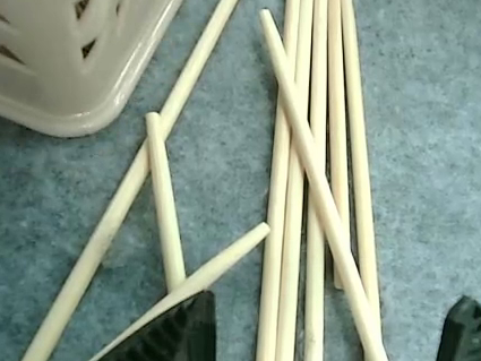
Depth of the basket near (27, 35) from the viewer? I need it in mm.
about 146 millimetres
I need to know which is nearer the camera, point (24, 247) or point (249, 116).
point (24, 247)
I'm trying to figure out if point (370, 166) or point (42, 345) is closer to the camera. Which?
point (42, 345)
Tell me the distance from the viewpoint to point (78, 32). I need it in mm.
about 149 millimetres
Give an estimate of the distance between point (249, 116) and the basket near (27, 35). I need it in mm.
about 82 millimetres
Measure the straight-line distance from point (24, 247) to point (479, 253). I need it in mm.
about 160 millimetres
